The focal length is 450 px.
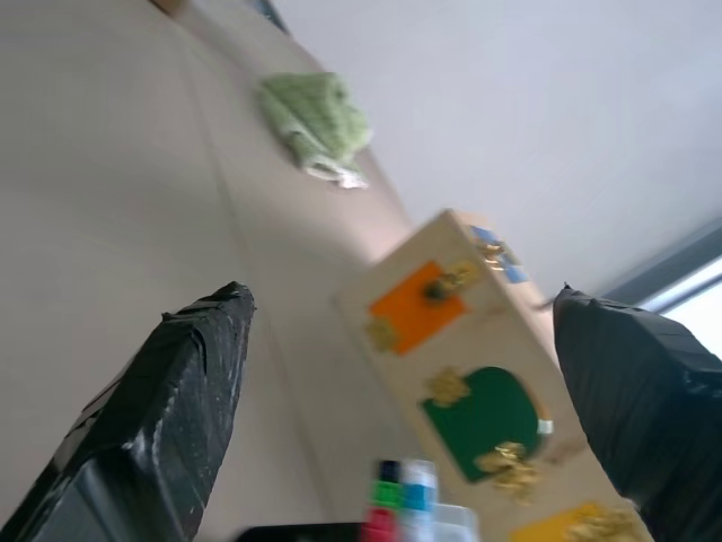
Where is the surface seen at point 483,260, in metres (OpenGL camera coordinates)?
(0.091, 0.008, -0.312)

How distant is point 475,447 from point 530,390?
6.0 cm

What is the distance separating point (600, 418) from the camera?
3.14 inches

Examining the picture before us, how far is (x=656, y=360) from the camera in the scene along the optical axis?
0.066 m

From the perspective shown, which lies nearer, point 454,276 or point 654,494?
point 654,494

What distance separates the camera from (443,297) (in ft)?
1.075

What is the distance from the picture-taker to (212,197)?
0.314 metres

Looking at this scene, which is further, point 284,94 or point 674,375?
point 284,94

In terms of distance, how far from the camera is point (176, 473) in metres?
0.061

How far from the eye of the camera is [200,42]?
1.492 feet

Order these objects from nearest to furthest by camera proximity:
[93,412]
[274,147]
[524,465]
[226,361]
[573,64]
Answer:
1. [93,412]
2. [226,361]
3. [524,465]
4. [274,147]
5. [573,64]

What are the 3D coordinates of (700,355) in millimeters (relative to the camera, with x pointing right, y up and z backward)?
(50, -12, -64)

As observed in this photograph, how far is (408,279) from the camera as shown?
343 millimetres

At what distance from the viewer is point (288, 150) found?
18.33 inches

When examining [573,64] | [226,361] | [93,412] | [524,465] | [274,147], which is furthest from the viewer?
[573,64]

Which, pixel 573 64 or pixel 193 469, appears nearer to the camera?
pixel 193 469

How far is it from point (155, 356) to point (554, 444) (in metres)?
0.292

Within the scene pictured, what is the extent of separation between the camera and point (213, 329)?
3.01 inches

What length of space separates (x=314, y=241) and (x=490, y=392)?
0.620 feet

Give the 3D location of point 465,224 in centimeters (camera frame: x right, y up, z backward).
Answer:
(8.1, 3.5, -32.6)

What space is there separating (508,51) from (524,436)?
777 millimetres

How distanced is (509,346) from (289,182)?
0.248 meters

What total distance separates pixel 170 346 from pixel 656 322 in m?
0.078
